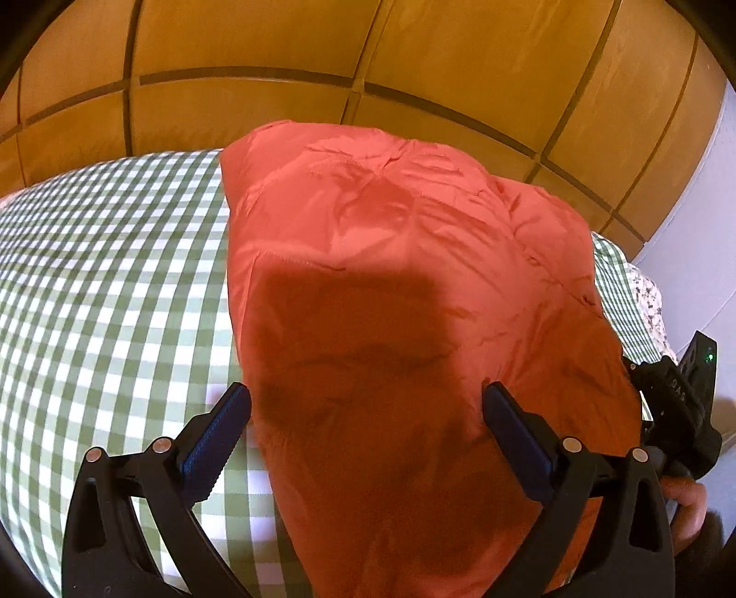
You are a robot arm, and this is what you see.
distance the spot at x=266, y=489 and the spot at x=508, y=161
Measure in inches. Looks like 23.6 inches.
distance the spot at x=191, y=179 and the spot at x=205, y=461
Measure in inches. Looks like 17.3 inches.
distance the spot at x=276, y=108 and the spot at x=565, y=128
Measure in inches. Looks like 20.9 inches.
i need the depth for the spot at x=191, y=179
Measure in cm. 34.8 centimetres or so.
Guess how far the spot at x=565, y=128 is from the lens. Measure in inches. About 14.7 inches.
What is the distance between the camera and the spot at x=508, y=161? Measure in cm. The depth is 44.4 centimetres.
